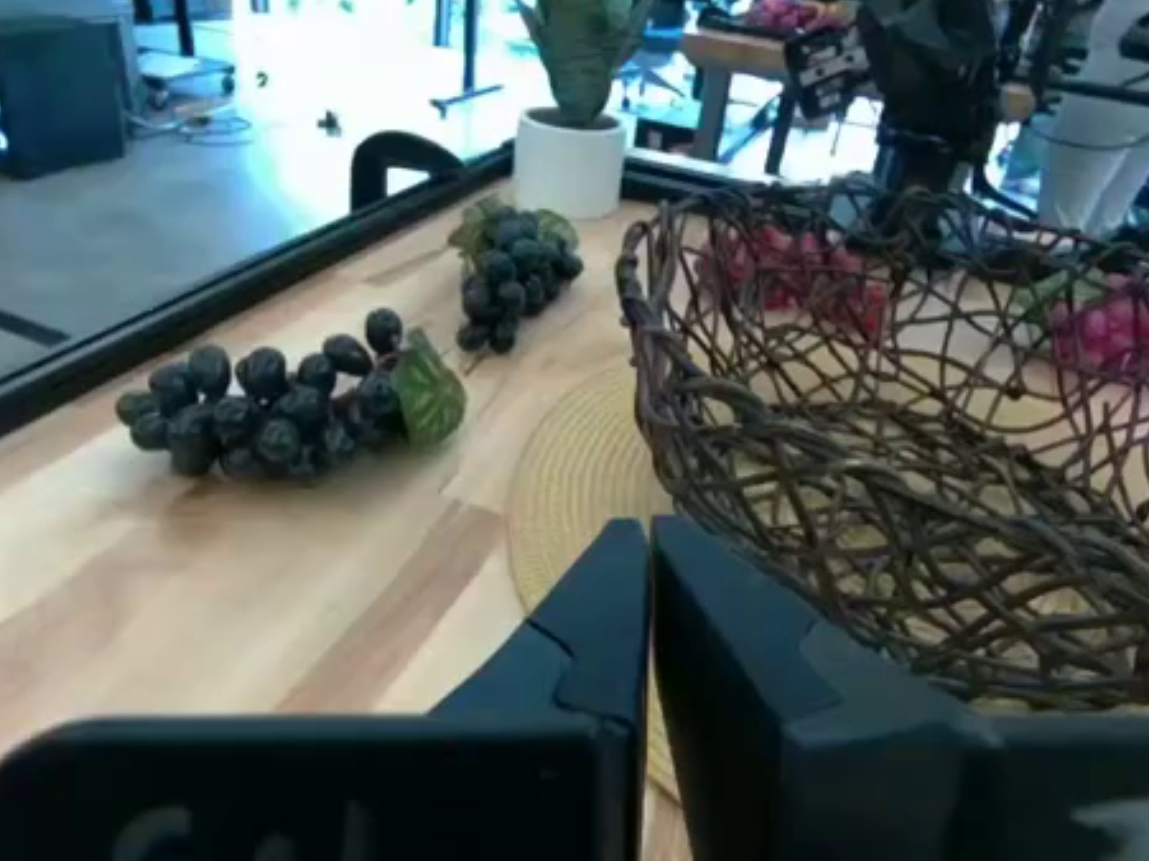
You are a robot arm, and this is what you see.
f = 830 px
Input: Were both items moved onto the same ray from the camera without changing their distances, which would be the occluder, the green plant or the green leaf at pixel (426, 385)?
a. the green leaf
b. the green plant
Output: a
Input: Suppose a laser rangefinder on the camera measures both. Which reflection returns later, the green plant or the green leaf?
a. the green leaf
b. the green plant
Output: b
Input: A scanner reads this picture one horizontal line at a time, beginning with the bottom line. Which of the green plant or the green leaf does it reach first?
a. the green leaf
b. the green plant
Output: a
